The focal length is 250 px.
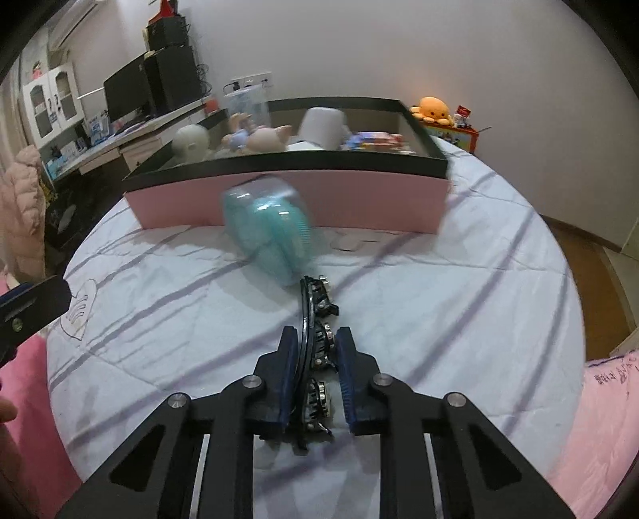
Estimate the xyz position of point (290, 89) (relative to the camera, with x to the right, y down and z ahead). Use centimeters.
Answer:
(-12.8, -97.4, 102.6)

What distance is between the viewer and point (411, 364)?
0.347 ft

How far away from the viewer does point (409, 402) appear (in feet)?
0.215

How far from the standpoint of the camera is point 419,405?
2.67 inches

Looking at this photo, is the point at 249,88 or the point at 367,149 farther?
the point at 249,88

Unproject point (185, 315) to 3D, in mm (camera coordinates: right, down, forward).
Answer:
(-79, 26, 134)

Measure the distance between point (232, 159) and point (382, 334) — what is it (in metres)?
0.144

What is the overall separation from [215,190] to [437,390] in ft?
0.623

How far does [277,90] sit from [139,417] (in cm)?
142.2

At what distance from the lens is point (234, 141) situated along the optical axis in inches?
8.01

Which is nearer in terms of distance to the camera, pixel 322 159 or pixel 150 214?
pixel 322 159

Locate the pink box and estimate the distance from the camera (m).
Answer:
(359, 200), 0.158 m

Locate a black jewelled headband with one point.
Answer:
(316, 315)

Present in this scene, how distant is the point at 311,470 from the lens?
0.256 ft

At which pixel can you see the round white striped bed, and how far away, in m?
(439, 303), 0.126 m

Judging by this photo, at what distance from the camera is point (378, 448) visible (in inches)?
3.23

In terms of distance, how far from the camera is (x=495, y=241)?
0.154 meters

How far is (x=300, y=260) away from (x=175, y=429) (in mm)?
100

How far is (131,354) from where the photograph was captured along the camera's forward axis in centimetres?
11.5

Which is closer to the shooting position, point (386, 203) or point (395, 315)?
point (395, 315)
